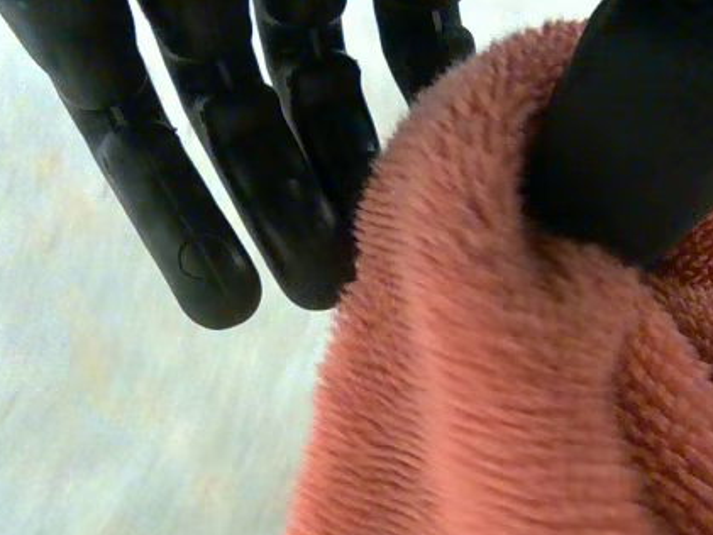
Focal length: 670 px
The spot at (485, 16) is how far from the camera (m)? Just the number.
0.722

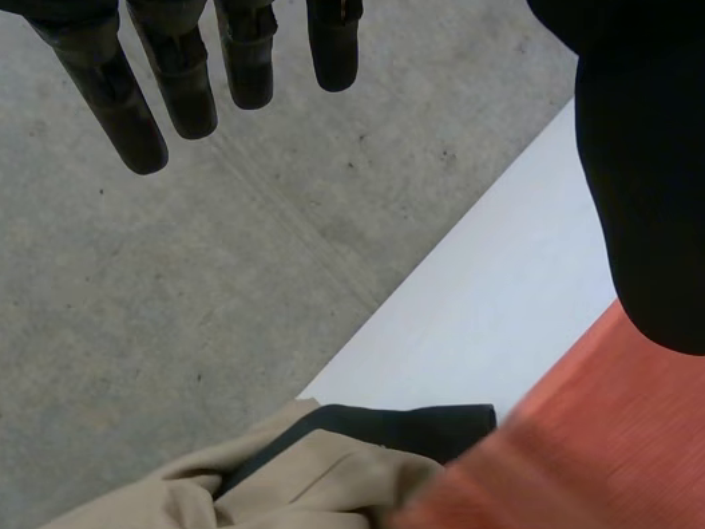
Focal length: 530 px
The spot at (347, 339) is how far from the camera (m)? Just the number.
0.649

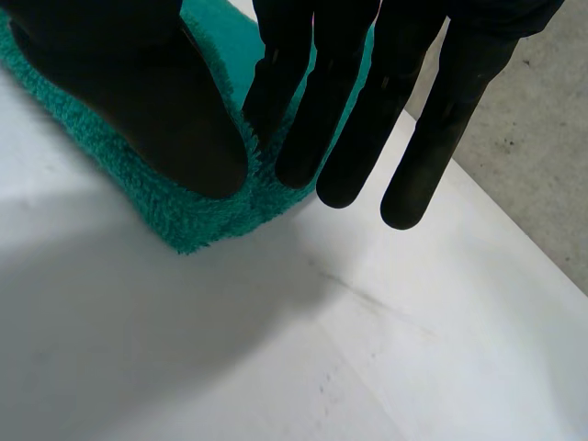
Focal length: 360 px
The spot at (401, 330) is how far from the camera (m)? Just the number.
0.185

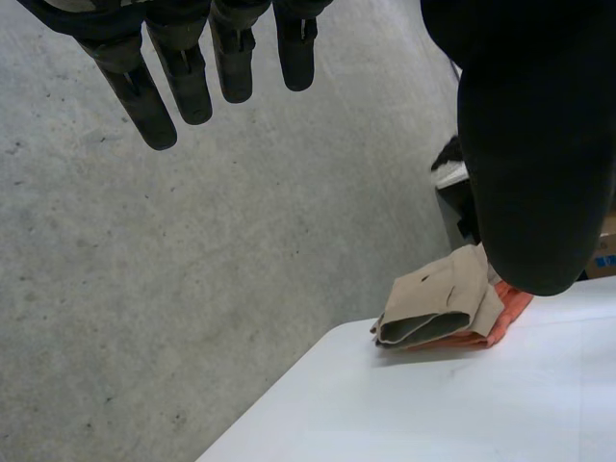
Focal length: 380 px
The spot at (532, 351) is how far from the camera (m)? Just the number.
0.494

